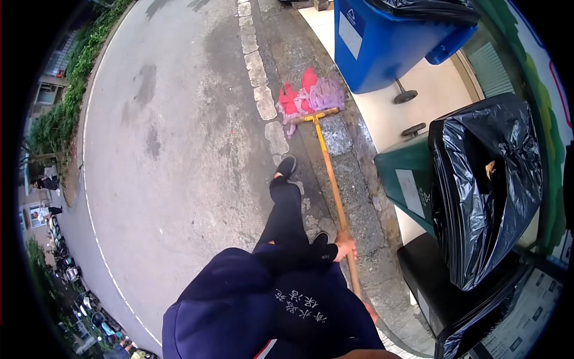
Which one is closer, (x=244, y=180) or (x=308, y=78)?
(x=308, y=78)

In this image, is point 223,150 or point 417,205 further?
point 223,150

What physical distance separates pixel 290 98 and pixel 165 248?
187.7 cm

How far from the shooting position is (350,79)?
0.965 m

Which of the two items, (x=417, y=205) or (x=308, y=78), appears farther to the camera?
(x=308, y=78)

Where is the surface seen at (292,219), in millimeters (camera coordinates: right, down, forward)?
(-27, 119, 666)

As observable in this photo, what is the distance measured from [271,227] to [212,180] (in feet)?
3.047

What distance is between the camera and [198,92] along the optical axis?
1.349 metres

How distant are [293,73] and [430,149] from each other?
3.892 ft

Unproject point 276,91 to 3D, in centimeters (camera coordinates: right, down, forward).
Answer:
(-17.7, -73.6, 126.6)

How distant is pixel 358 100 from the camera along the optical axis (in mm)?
1070

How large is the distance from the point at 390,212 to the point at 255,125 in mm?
1170

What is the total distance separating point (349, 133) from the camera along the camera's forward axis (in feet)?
3.722

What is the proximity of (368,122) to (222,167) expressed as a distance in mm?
1104

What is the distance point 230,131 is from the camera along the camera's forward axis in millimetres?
1315

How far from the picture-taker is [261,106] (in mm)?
1271

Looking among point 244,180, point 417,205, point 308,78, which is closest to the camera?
point 417,205

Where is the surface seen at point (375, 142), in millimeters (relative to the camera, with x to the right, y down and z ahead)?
(501, -296, 1113)

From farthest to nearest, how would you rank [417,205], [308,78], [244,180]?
[244,180]
[308,78]
[417,205]

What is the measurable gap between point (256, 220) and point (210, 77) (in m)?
1.360

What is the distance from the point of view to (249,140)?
1.291m

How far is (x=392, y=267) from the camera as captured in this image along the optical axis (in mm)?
1250

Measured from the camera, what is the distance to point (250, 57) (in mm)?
1284
